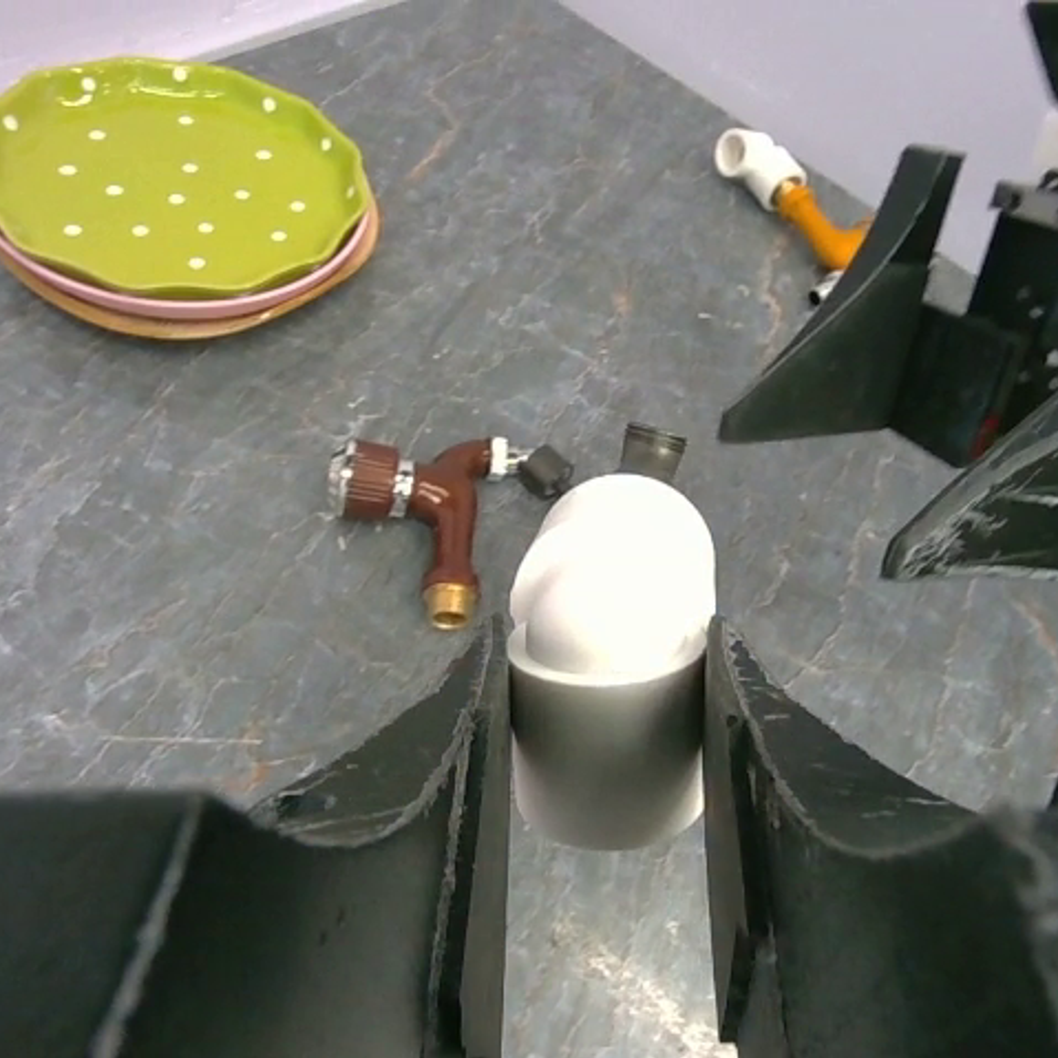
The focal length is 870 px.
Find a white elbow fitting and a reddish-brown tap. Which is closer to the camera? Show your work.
White elbow fitting: at (617, 579), depth ≈ 13.8 cm
Reddish-brown tap: at (376, 484), depth ≈ 40.3 cm
Compare the depths: 13.8 < 40.3
Closer: white elbow fitting
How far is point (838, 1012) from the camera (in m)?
0.066
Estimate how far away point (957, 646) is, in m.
0.481
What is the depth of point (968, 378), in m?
0.297
